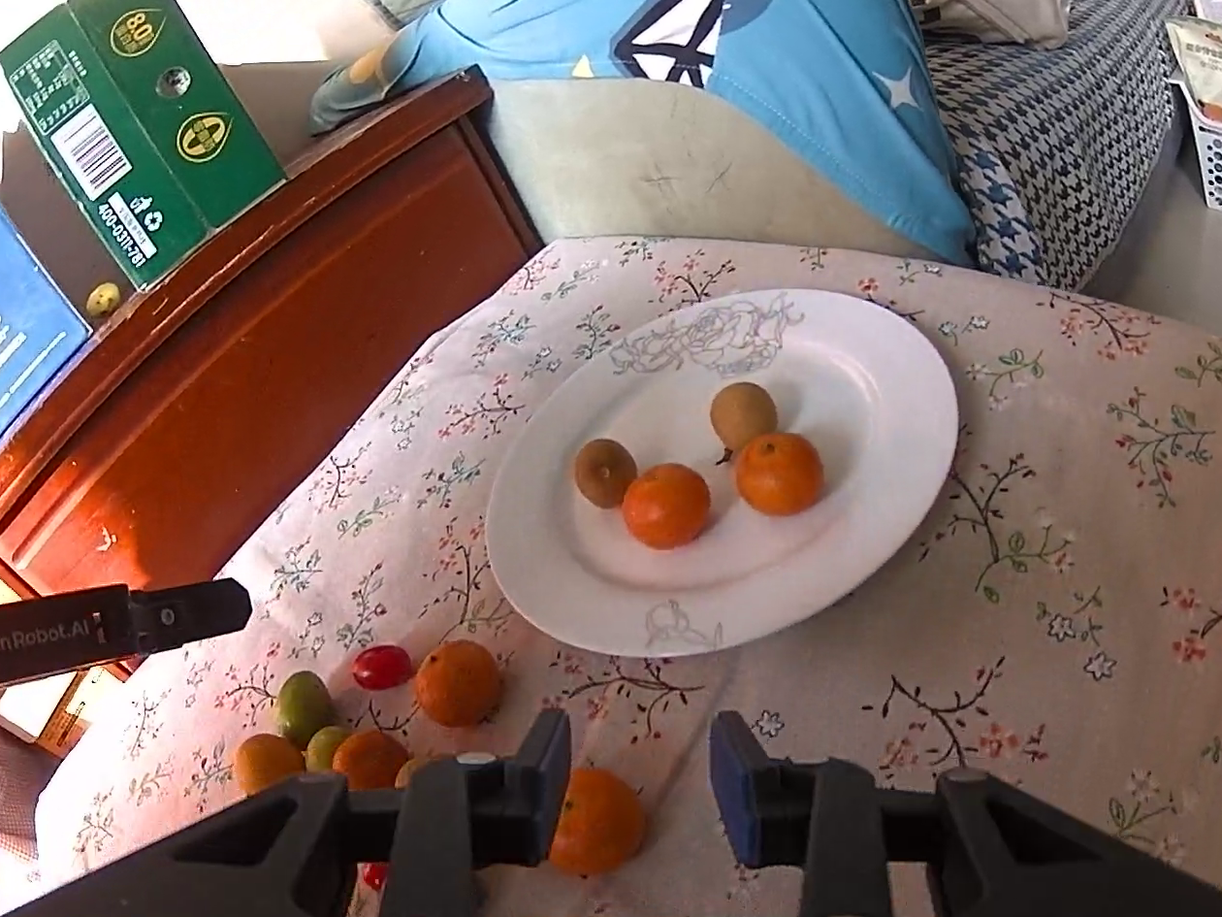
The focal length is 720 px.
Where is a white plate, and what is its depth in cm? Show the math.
Pixel: (855, 379)
Endpoints: (497, 581), (944, 366)
Span in the image = √((944 - 497)² + (581 - 366)²) = 496 px
Real span ≈ 20.0 cm
Distance from the camera = focal length × real span / span in the image = 720 × 20.0 / 496 = 29.0 cm
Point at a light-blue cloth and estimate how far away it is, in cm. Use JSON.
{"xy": [769, 8], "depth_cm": 26.1}
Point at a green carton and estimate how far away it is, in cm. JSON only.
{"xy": [128, 104], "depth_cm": 27.5}
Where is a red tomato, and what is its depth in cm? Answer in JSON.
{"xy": [381, 665], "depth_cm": 29.2}
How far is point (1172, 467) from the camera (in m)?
0.207
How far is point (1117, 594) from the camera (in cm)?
19.3
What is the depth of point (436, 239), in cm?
47.2
